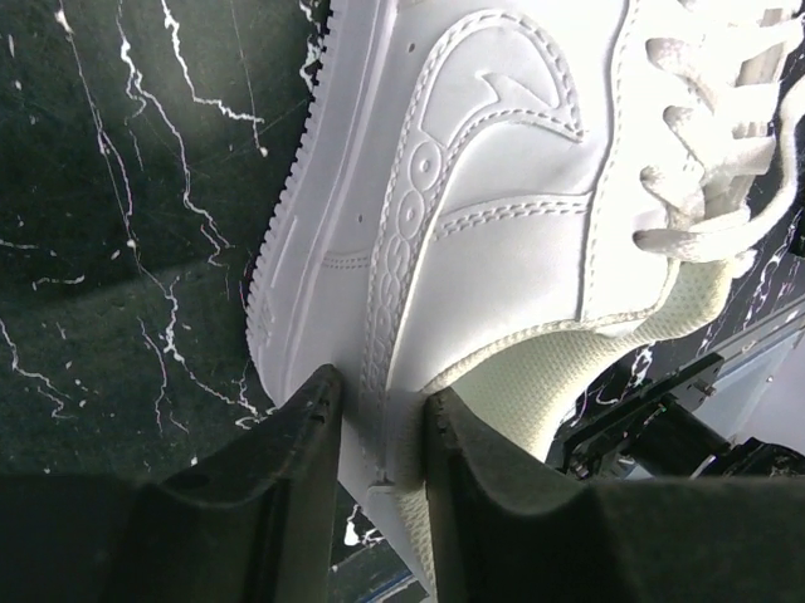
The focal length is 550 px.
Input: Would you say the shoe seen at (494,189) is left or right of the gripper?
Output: right
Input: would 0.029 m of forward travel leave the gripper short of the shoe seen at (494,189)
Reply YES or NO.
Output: NO
